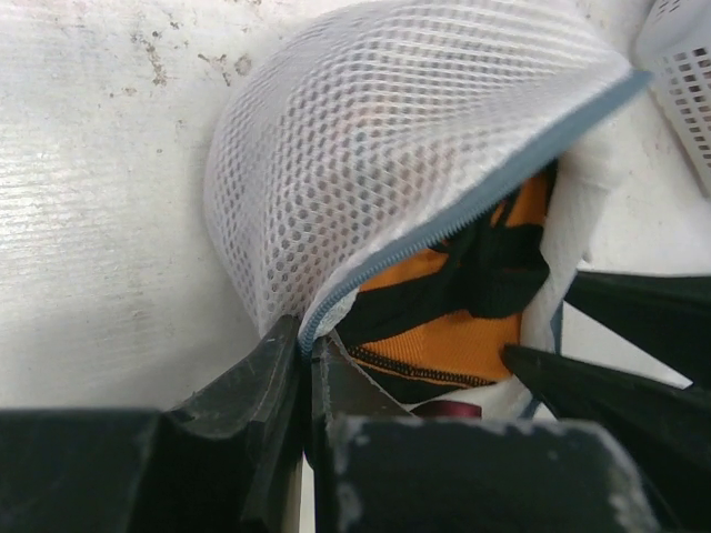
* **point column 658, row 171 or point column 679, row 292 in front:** point column 679, row 292
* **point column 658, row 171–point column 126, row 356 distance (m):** 0.45
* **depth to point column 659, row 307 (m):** 0.19
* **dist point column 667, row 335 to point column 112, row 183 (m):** 0.23
